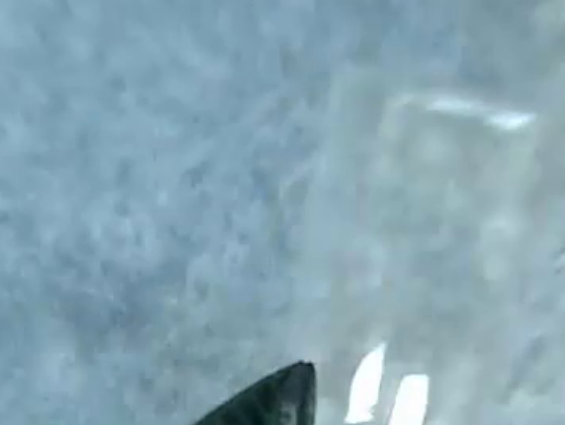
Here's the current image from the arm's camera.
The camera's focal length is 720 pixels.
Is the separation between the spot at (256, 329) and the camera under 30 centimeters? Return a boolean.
True
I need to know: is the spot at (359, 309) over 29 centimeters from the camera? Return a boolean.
False
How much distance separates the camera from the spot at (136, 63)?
14.8 centimeters
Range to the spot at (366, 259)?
15.3 centimeters
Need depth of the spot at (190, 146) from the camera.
15.1 centimeters
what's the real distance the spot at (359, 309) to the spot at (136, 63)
6.8 centimeters
